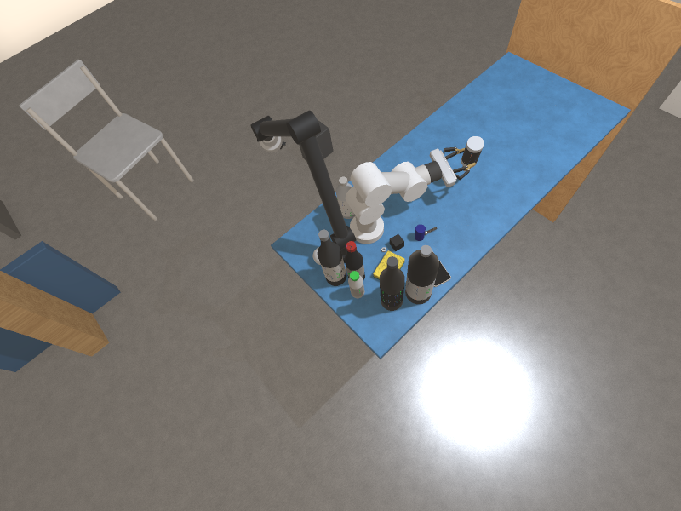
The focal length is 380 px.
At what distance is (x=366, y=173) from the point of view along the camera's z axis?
118.2 cm

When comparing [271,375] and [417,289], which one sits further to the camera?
[271,375]

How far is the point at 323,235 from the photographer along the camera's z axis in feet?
3.613

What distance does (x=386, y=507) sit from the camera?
5.757ft

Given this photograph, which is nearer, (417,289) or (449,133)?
(417,289)

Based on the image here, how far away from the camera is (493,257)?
2.256m

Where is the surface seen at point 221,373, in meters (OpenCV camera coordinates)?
(-0.662, 0.657, 2.124)

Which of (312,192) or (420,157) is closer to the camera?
(420,157)

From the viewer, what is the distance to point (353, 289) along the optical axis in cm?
125.7

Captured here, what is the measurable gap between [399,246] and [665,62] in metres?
1.161

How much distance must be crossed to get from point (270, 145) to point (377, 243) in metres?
0.528

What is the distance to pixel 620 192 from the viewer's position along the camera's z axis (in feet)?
7.732

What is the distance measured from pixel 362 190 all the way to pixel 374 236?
0.249m

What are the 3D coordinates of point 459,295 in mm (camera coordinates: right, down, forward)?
(677, 231, 2173)

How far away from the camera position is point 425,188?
4.410 feet

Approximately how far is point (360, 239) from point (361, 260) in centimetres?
18.4

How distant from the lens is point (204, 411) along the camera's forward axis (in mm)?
2040
